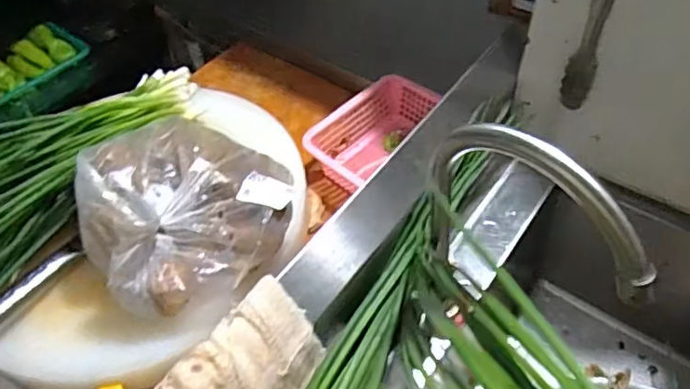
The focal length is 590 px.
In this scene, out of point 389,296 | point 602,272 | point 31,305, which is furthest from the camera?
point 602,272

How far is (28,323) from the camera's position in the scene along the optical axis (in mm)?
600

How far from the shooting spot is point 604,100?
24.16 inches

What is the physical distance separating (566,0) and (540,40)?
54 millimetres

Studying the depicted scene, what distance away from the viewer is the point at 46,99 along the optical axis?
1.18 m

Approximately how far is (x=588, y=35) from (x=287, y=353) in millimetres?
402

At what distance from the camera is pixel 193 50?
1.25 metres

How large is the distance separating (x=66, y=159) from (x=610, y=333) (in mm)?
685

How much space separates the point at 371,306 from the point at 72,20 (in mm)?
979

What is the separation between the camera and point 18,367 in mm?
594

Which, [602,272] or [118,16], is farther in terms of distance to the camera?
[118,16]

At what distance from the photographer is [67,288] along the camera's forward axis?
2.002 feet

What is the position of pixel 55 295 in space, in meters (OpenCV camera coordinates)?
(-0.288, 0.099, 0.609)

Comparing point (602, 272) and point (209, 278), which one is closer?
point (209, 278)

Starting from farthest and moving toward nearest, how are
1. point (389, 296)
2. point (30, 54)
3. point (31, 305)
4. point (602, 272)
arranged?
point (30, 54), point (602, 272), point (31, 305), point (389, 296)

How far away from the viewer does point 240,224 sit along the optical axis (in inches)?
23.35

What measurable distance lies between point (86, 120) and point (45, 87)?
0.61 m

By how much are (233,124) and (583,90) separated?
0.41 m

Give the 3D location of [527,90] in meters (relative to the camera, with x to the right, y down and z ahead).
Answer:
(0.203, -0.115, 0.641)

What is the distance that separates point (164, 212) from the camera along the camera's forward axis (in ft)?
1.88

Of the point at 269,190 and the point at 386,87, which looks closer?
the point at 269,190

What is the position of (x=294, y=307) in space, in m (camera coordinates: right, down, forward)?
(-0.039, 0.087, 0.475)

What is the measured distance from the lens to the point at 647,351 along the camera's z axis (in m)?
0.75
